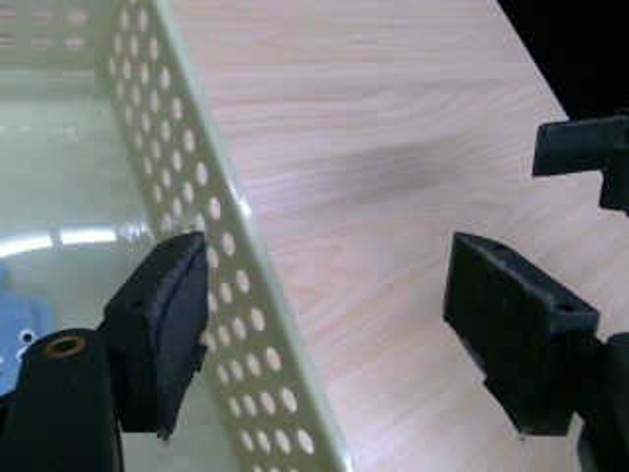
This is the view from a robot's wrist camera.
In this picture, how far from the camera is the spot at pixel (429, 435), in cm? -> approx. 26 centimetres
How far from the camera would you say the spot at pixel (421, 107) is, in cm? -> approx. 38 centimetres
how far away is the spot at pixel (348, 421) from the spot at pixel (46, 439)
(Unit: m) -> approx. 0.21 metres
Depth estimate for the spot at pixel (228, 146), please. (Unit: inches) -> approx. 10 inches
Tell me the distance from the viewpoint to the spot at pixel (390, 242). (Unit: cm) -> approx. 30 centimetres
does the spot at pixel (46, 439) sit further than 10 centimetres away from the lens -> no
